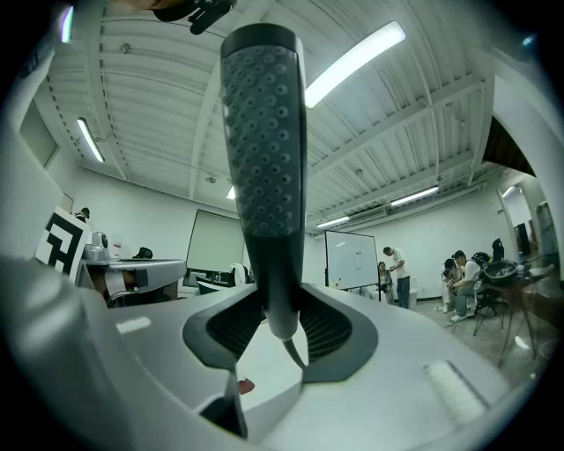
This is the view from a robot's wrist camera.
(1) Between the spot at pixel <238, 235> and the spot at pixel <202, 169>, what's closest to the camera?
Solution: The spot at pixel <202, 169>
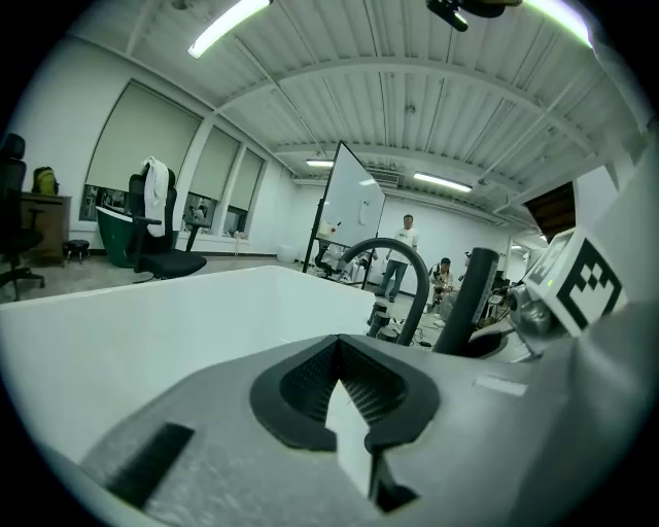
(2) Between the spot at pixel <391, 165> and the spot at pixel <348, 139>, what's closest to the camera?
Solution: The spot at pixel <348, 139>
